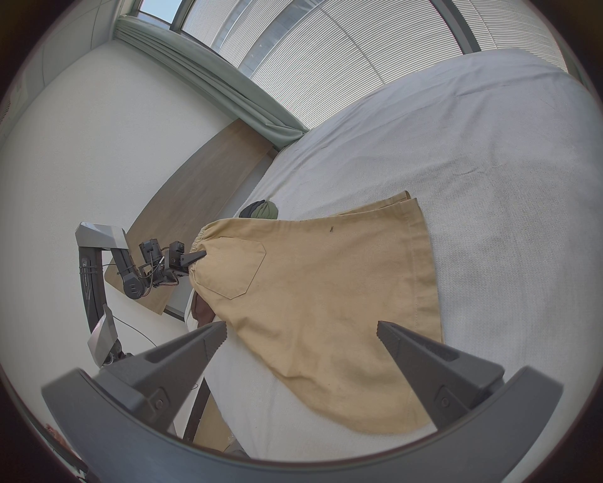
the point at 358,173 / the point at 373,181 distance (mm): 62
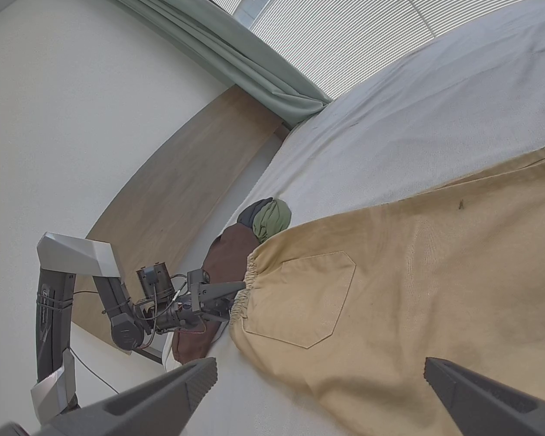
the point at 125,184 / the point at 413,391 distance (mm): 1156
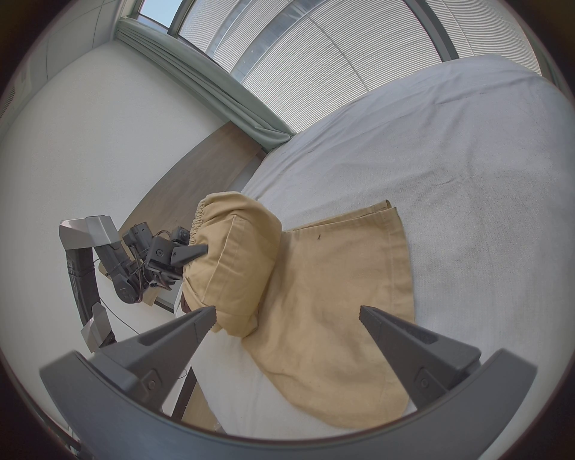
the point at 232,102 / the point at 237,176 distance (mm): 612
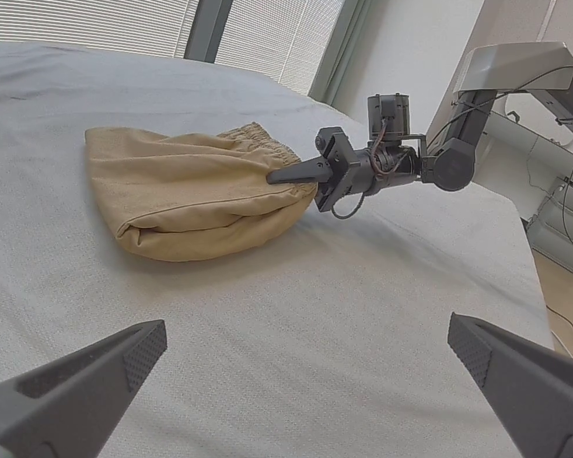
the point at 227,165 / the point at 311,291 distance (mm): 160
